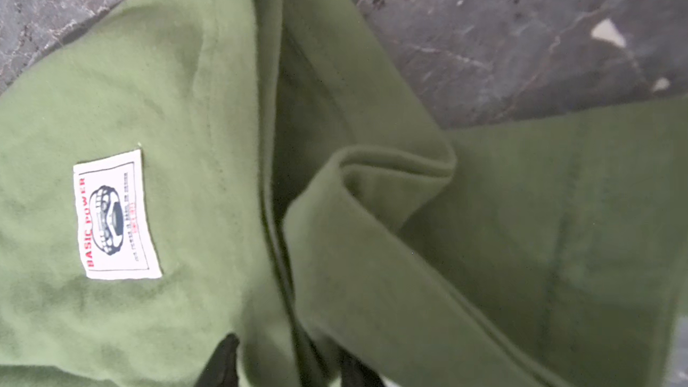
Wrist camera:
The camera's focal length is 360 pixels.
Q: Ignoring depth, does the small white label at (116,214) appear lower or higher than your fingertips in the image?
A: Higher.
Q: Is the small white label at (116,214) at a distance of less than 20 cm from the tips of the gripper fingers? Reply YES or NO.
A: YES.
